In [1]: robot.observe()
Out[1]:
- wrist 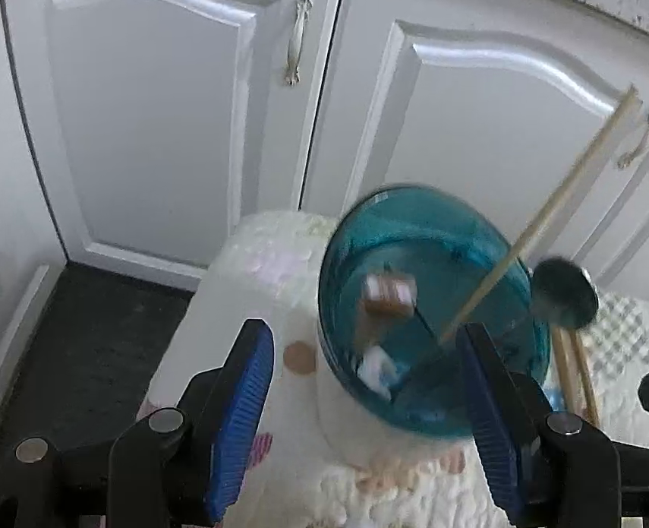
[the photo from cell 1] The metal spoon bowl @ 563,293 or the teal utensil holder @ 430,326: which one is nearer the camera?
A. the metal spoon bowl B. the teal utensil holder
A

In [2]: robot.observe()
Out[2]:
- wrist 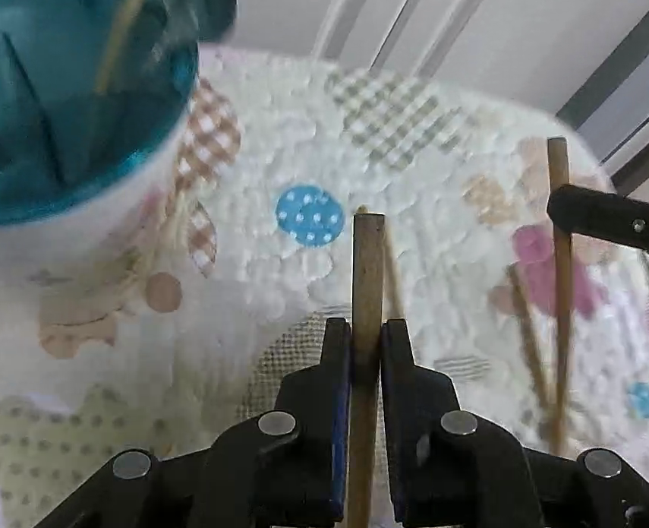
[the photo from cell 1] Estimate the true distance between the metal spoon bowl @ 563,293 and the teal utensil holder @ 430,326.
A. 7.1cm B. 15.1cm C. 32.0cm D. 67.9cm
A

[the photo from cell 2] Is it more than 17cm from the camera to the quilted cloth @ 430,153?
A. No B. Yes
B

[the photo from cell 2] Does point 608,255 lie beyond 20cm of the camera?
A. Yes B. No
A

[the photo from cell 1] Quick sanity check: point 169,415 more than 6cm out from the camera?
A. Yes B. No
A

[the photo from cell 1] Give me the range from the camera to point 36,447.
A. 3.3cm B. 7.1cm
B

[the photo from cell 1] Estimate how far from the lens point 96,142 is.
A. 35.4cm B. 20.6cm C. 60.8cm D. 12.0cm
C

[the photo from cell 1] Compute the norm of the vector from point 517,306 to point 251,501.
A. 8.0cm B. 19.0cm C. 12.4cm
B

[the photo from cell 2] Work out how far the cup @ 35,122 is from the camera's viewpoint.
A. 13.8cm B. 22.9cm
A

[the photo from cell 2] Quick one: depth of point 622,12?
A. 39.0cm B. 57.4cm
B

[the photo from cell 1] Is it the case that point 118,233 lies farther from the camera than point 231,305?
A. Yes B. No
A

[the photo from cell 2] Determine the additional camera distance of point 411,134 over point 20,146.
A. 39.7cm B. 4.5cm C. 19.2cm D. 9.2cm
C

